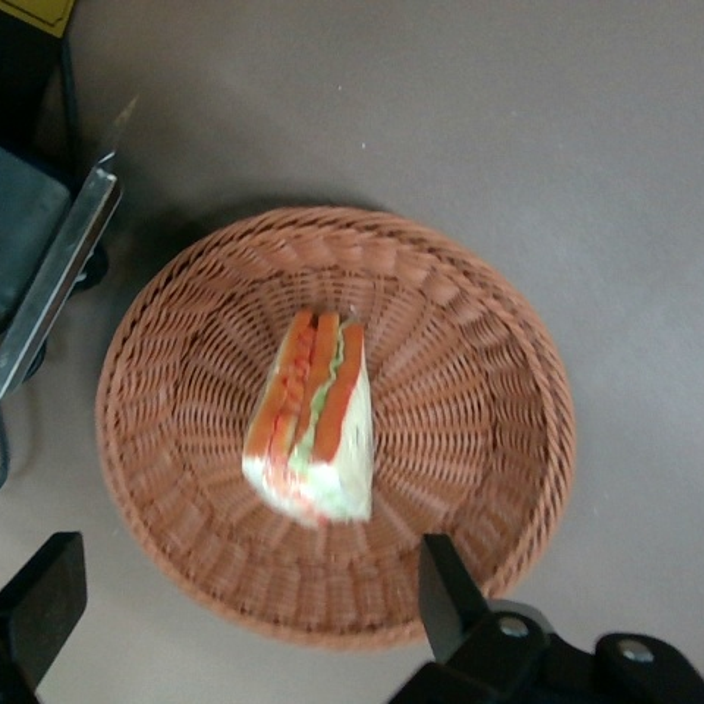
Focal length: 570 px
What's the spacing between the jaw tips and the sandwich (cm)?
Close to 12.3 cm.
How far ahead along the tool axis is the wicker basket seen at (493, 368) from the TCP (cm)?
About 19.5 cm along the axis.
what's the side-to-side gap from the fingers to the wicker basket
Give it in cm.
I'd say 13.5 cm to the right.
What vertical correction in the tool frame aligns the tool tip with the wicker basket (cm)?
Looks like 1.5 cm up.
